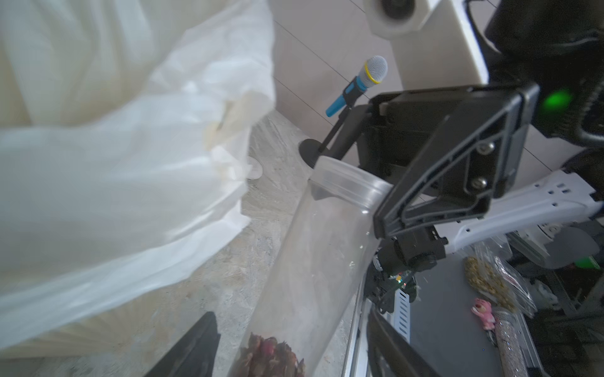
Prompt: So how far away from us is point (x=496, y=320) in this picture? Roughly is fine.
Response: Roughly 55 centimetres.

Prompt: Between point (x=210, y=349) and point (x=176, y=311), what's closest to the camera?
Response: Point (x=210, y=349).

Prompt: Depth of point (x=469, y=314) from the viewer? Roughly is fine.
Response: Roughly 55 centimetres.

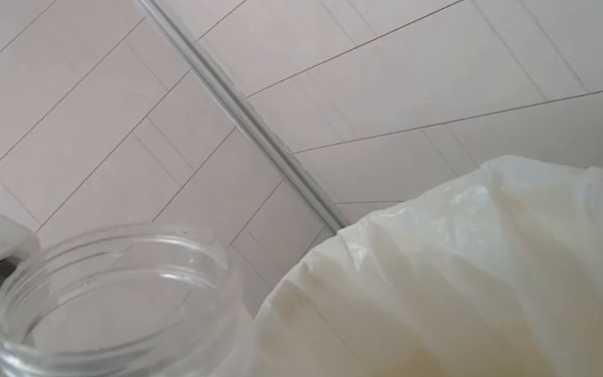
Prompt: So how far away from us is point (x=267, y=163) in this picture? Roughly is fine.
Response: Roughly 94 centimetres.

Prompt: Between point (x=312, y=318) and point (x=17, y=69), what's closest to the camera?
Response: Point (x=312, y=318).

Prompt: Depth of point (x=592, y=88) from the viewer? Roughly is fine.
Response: Roughly 54 centimetres.

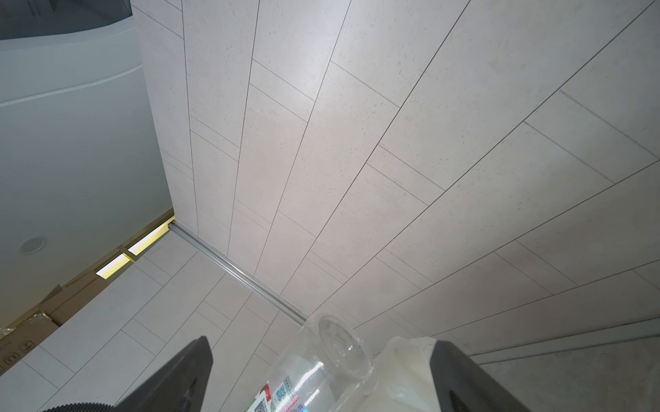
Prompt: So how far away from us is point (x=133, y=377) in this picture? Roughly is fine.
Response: Roughly 64 centimetres.

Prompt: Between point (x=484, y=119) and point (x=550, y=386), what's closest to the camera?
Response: Point (x=484, y=119).

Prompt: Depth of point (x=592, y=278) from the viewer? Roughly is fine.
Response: Roughly 35 centimetres.

